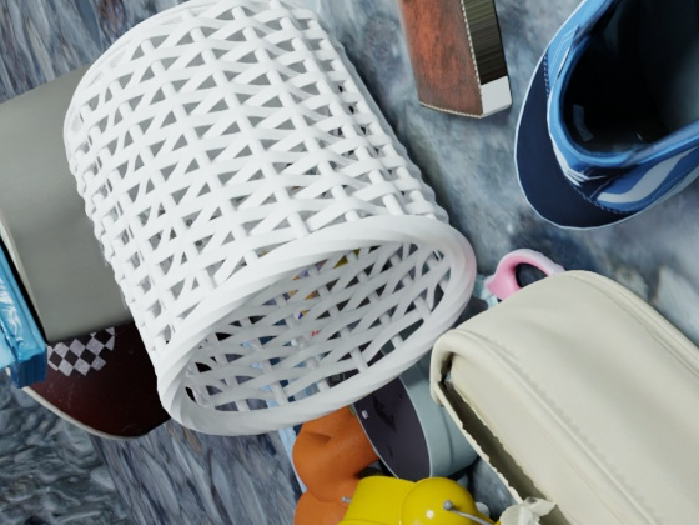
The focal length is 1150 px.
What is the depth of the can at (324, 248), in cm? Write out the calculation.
Endpoints: (263, 253), (392, 253)
True span ≈ 9.2 cm
Span in pixels = 392 − 263 = 129 px
Distance from the camera = focal length × true span / span in pixels = 1150 × 9.2 / 129 = 82.0 cm
